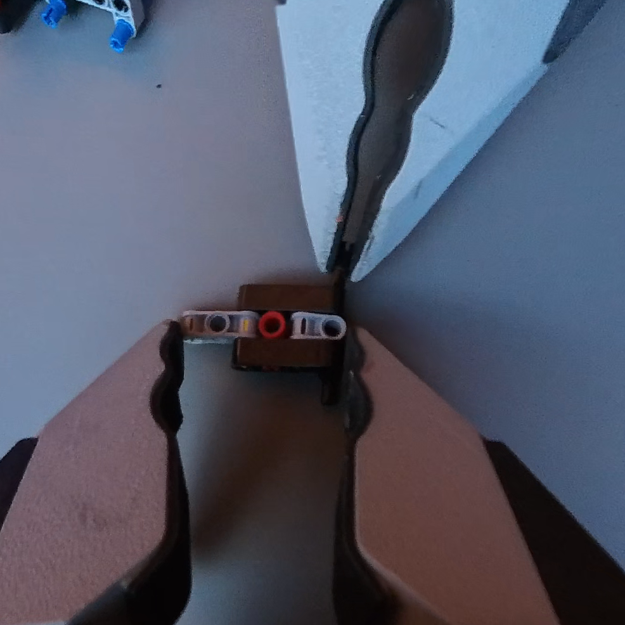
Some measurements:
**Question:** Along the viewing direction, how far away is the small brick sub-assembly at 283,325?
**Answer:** 14.3 centimetres

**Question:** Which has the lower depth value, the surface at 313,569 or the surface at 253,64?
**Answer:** The surface at 313,569

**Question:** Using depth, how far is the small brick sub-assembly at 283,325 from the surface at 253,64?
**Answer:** 10.1 centimetres

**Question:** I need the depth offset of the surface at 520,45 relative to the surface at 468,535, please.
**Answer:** 5.0 centimetres

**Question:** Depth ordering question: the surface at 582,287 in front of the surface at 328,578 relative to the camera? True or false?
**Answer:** False

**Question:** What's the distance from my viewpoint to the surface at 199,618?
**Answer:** 12.3 centimetres

